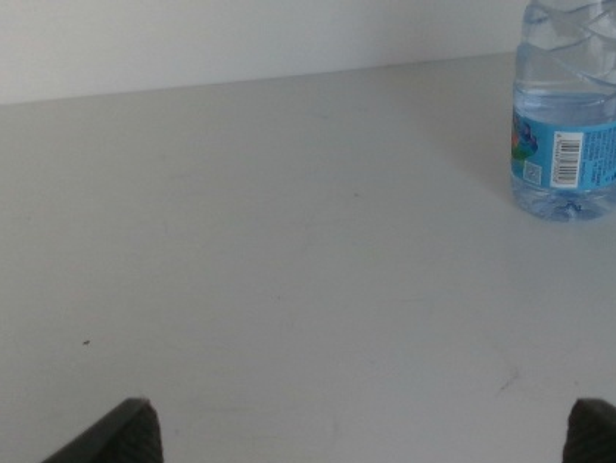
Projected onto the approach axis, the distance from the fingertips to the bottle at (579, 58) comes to 9.6 in.
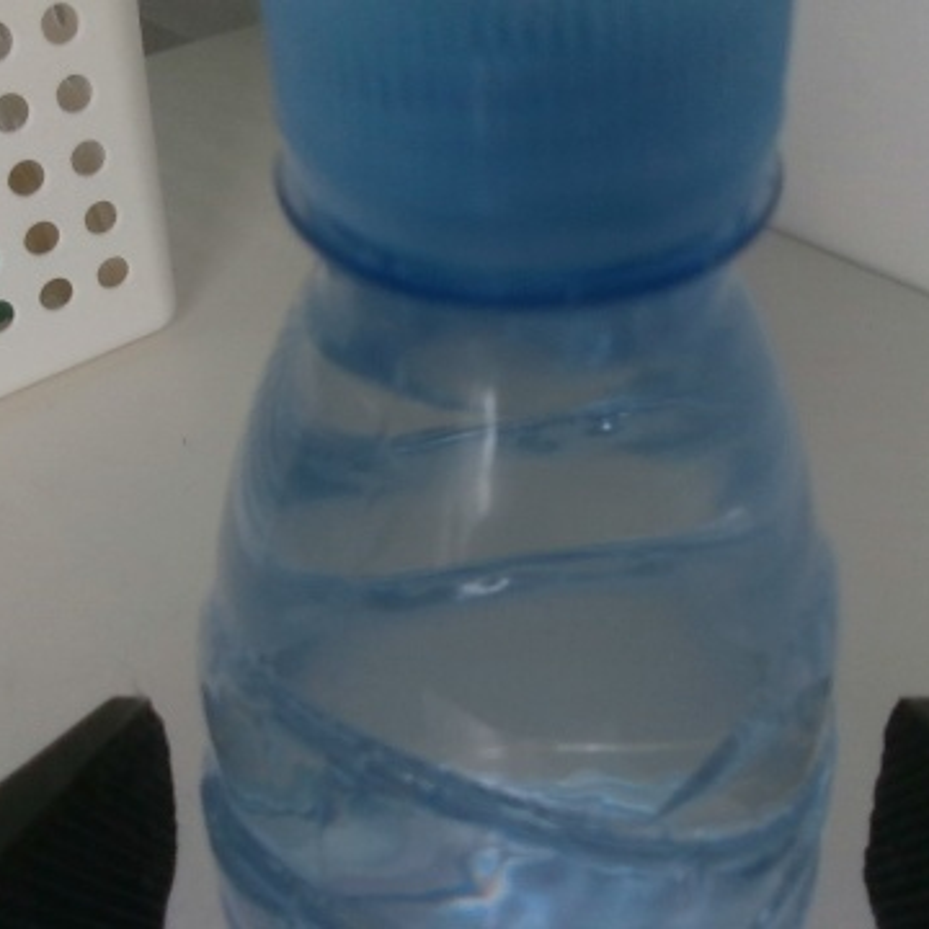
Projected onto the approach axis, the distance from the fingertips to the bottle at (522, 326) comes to 9.5 in.
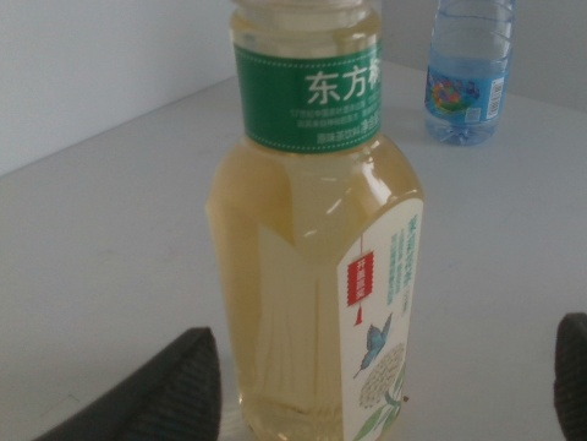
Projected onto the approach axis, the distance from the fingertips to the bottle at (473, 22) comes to 13.1 in.
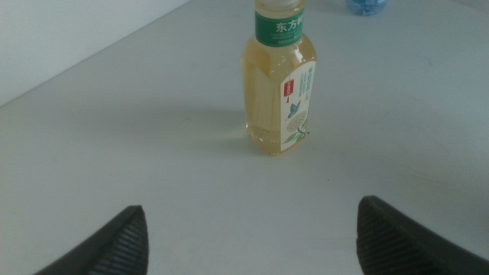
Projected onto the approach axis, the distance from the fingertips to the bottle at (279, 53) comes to 7.4 in.
